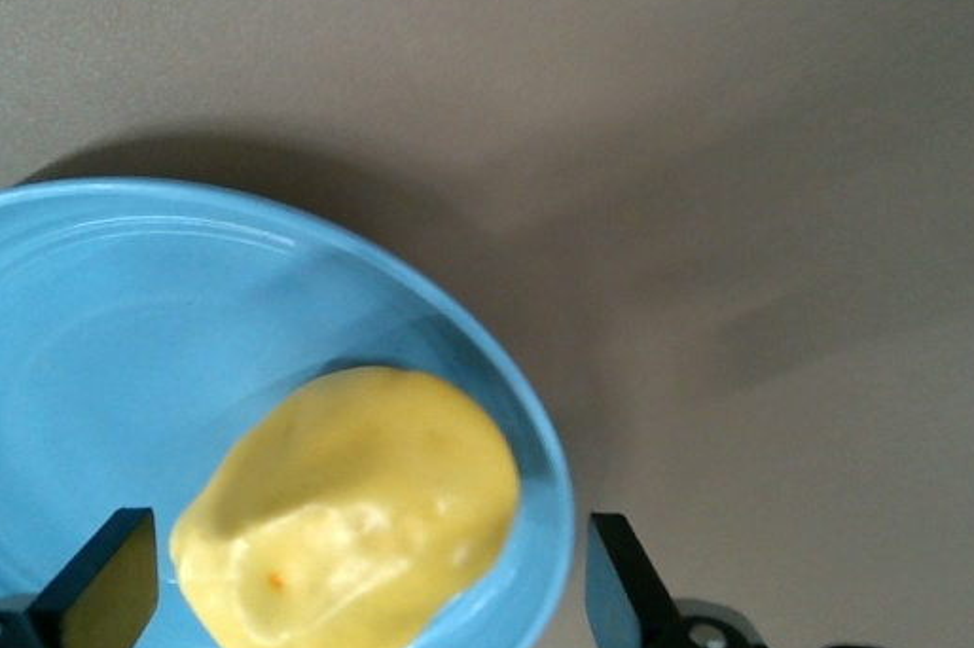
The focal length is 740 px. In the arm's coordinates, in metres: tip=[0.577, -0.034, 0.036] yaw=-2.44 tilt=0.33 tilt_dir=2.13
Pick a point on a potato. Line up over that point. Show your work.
Potato: at (345, 525)
Where the gripper would land: (379, 529)
Gap right in the picture ≈ -0.007 m
Gap up in the picture ≈ 0.006 m
Picture right, in the arm's axes = (cos(yaw), sin(yaw)) = (cos(-2.44), sin(-2.44)) = (-0.764, -0.645)
Picture up, in the arm's axes = (-sin(yaw), cos(yaw)) = (0.645, -0.764)
Move = gap right × picture right + gap up × picture up = -0.007 × (-0.764, -0.645) + 0.006 × (0.645, -0.764) = (0.009, 0.000) m
Target = tip + move = (0.577, -0.034) + (0.009, 0.000) = (0.586, -0.034) m
Distance to move = √(0.009² + 0.000²) = 0.009 m
Lined up to begin with (within 0.02 m)? 0.009 < 0.02, so yes
